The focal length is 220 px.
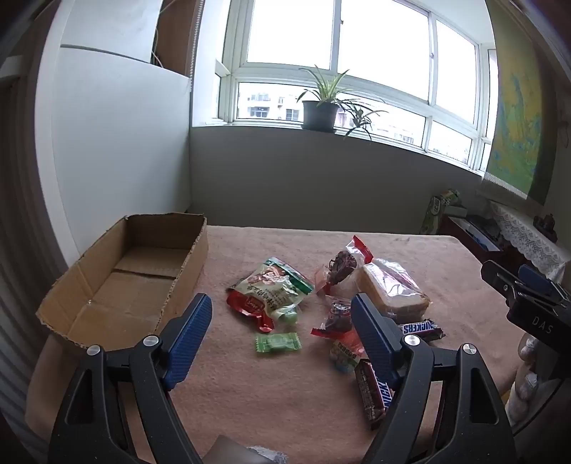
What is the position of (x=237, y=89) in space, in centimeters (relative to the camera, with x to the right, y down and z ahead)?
(-30.5, -101.9, 124.9)

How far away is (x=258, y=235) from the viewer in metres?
0.420

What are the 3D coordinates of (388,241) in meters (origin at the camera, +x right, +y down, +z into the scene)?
(0.233, 0.010, 0.438)

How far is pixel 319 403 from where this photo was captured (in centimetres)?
15.9

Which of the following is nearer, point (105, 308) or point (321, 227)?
point (105, 308)

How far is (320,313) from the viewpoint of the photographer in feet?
0.865

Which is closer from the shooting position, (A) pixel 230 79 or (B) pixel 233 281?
(B) pixel 233 281

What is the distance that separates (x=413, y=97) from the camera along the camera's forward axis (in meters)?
1.269

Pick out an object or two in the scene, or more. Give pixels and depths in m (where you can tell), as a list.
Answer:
- green candy [277,343]: 0.215 m
- pink-covered table [250,403]: 0.155 m
- empty cardboard box [107,307]: 0.213 m
- window [339,54]

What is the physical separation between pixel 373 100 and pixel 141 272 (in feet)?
5.725

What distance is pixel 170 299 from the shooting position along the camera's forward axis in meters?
0.181

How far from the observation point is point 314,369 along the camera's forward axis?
19.2 cm

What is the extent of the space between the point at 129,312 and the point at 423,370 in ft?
0.966

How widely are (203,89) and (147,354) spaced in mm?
1004

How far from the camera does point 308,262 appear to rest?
0.357 m

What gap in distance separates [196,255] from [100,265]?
0.545 feet

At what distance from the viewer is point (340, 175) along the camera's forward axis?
0.835m

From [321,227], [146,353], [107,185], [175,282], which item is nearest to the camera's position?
[146,353]
